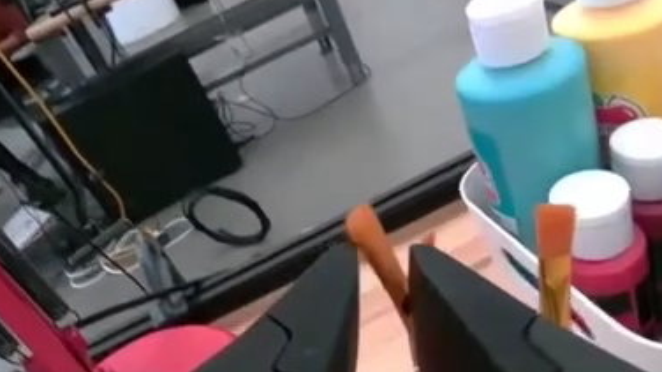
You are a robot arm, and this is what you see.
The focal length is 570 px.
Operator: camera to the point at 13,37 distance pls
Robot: about 7.6 ft
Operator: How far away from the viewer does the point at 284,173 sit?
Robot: about 7.7 ft
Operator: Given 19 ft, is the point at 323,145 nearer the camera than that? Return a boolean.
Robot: true
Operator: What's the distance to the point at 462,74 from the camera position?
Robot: about 0.7 ft
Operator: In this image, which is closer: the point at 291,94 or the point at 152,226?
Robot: the point at 152,226
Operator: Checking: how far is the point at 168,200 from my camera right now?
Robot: about 7.9 ft
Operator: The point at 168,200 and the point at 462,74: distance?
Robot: about 7.6 ft
